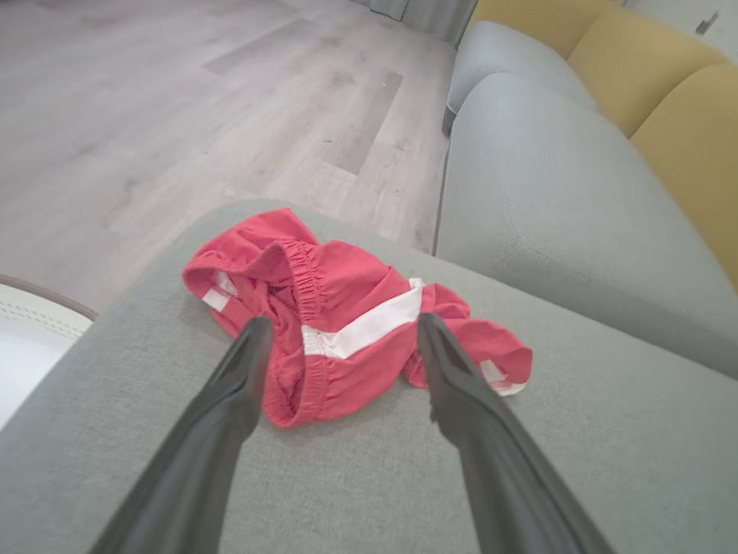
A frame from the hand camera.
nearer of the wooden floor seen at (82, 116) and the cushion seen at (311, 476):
the cushion
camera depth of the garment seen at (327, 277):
11 inches
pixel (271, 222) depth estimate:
13 inches
